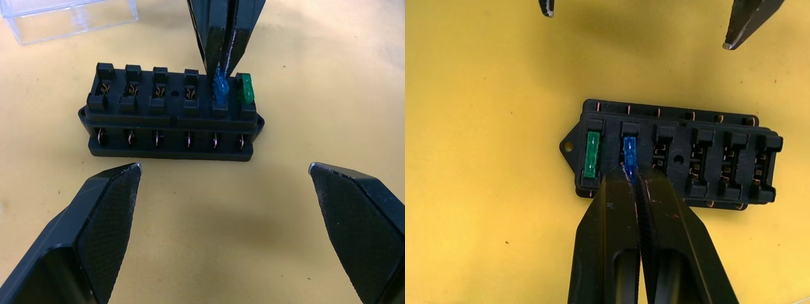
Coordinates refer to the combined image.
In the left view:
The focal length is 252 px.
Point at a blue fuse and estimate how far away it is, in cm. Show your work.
Pixel: (220, 87)
Edge pixels: (218, 65), (223, 104)
Apparent span = sqrt((223 - 218)**2 + (104 - 65)**2) = 39 px
Real span ~ 2.0 cm
Depth = focal length * real span / apparent span = 252 * 2.0 / 39 = 12.9 cm
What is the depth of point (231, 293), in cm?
10.7
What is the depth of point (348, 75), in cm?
18.7
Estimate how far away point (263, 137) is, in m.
0.152
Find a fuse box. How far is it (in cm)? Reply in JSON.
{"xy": [171, 120], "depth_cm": 12.7}
